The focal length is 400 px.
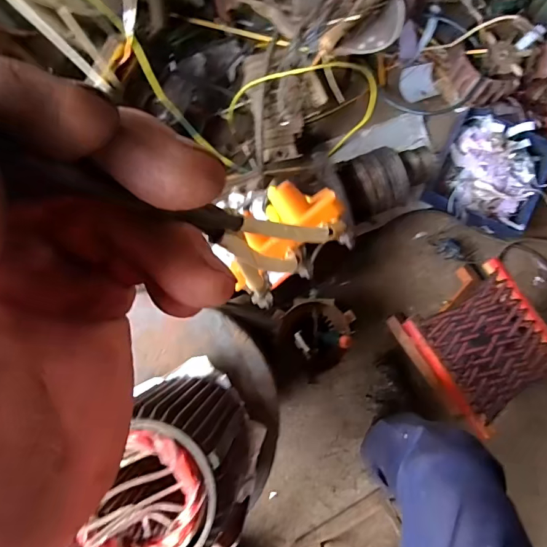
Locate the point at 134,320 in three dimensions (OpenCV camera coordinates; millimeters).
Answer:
(-207, 69, 647)

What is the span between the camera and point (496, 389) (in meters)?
0.777

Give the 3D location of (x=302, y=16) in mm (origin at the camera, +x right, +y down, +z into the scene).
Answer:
(59, -496, 752)

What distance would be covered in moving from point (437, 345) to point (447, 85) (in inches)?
26.51

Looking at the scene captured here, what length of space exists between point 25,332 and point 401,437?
25.60 inches

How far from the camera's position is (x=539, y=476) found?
1.005 metres

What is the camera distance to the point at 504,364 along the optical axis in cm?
77.9

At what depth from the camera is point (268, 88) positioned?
32.59 inches

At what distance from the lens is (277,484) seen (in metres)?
0.979

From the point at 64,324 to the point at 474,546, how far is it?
1.696ft

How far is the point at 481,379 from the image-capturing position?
2.554 ft

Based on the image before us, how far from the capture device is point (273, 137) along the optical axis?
0.892m

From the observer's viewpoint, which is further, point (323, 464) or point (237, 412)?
point (323, 464)

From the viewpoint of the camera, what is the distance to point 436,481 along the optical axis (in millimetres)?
504

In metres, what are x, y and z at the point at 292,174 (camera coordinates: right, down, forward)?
(0.048, -0.222, 0.885)

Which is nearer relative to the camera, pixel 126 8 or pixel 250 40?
pixel 126 8

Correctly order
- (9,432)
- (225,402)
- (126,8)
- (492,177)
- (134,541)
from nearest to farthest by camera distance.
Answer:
(9,432) < (134,541) < (225,402) < (126,8) < (492,177)

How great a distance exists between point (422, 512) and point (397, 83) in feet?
3.144

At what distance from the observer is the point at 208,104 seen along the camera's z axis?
41.57 inches

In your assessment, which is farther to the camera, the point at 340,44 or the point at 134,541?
the point at 340,44

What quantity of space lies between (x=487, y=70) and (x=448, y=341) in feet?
2.081

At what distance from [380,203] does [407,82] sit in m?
0.387

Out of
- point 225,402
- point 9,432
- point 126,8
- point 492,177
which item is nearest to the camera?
point 9,432
